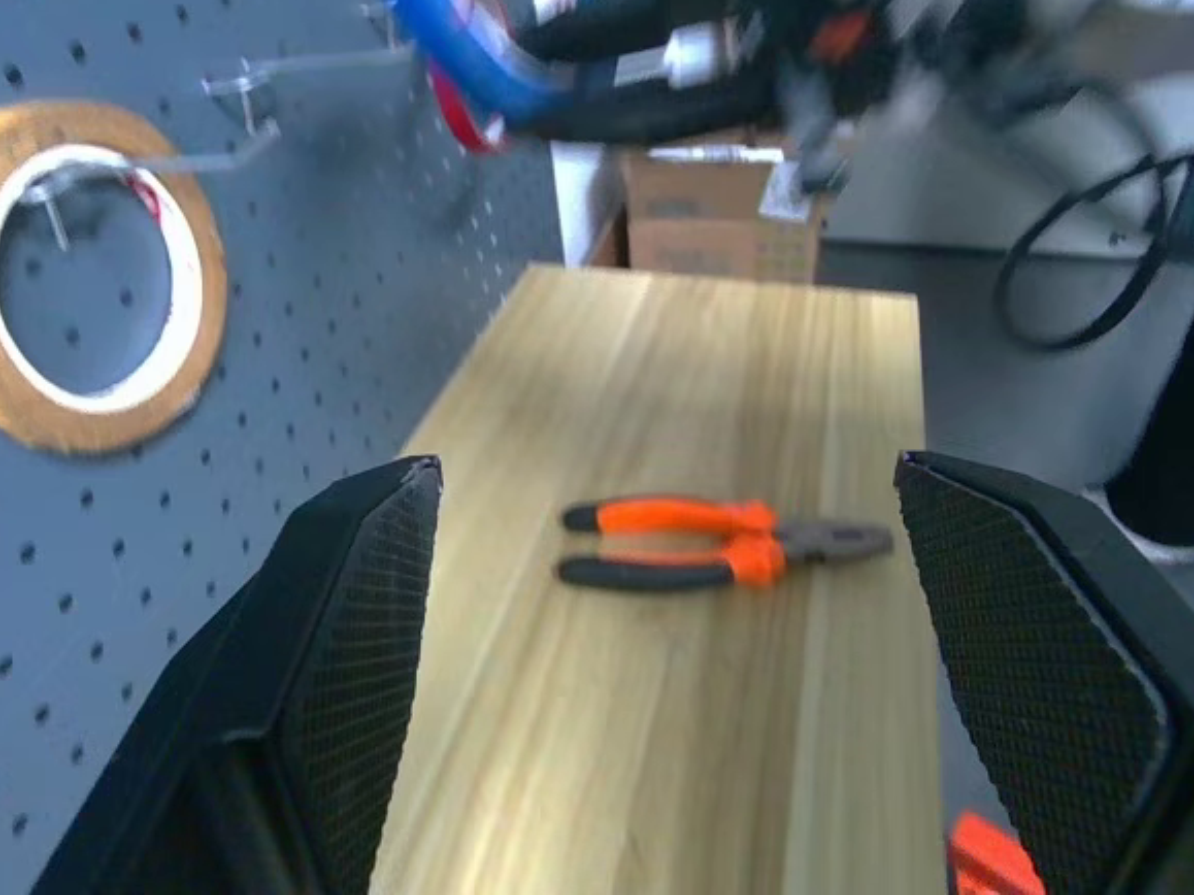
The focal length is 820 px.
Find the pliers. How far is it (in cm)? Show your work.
Position in the image: (764, 543)
Edges: (724, 504), (724, 584)
Apparent size = 584 - 504 = 80 px
Physical size ≈ 4.1 cm
Depth = focal length · physical size / apparent size = 820 · 4.1 / 80 = 42.0 cm
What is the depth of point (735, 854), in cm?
29.6
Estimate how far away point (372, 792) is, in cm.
7.6
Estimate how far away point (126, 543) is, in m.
0.300
